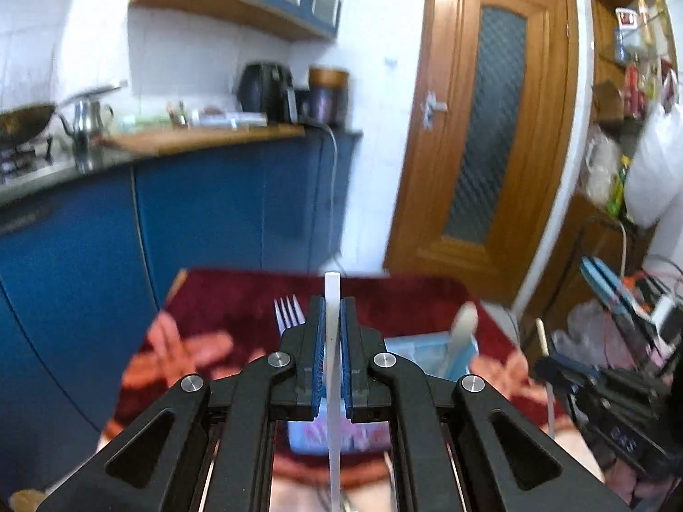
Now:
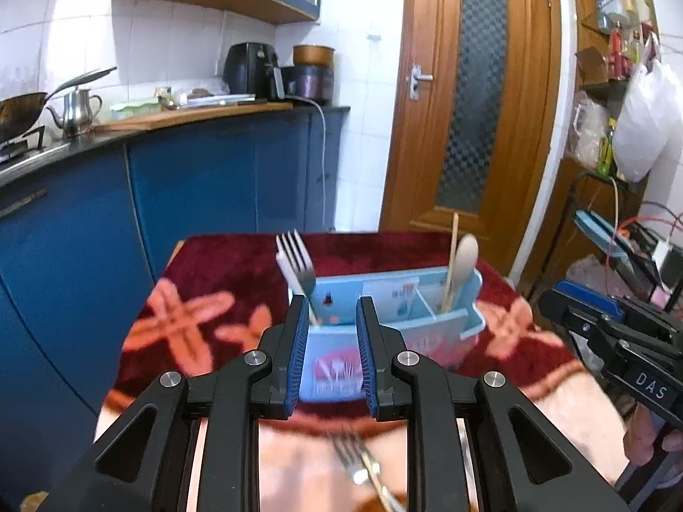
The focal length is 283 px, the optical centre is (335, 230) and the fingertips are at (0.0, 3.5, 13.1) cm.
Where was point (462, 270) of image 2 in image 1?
[459, 341]
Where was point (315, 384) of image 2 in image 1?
[305, 438]
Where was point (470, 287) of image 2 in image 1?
[466, 355]
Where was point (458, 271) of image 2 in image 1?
[455, 342]
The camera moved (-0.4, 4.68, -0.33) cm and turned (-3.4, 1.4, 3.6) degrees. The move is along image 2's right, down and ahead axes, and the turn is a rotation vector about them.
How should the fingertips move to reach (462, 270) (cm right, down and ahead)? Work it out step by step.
In image 1: (459, 341)
Lens distortion: too large to triangulate
Estimated depth: about 26.8 cm
Right of the camera: about 13.1 cm
Down from the camera: about 4.1 cm
From the fingertips = (right, down, depth) - fingertips = (13.1, 4.1, 26.8) - (0.0, 3.5, 13.1) = (13.1, 0.6, 13.7) cm
Between the fingers? no
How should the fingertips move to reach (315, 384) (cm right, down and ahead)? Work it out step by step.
In image 1: (305, 438)
Lens distortion: too large to triangulate
Estimated depth: about 22.4 cm
Right of the camera: about -1.7 cm
Down from the camera: about 13.6 cm
From the fingertips = (right, down, depth) - fingertips = (-1.7, 13.6, 22.4) - (0.0, 3.5, 13.1) = (-1.7, 10.1, 9.3) cm
Between the fingers? no
